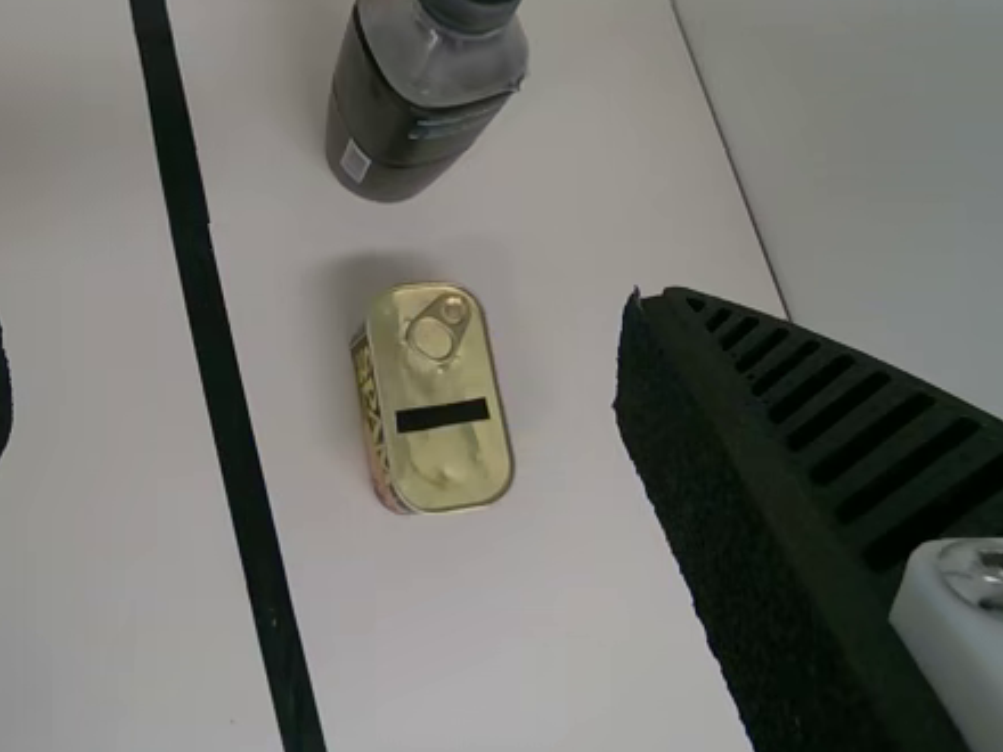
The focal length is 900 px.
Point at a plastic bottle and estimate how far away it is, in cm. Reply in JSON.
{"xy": [434, 53], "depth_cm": 34.3}
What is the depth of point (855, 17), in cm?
42.7
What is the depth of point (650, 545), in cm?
44.0
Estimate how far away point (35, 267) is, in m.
0.418
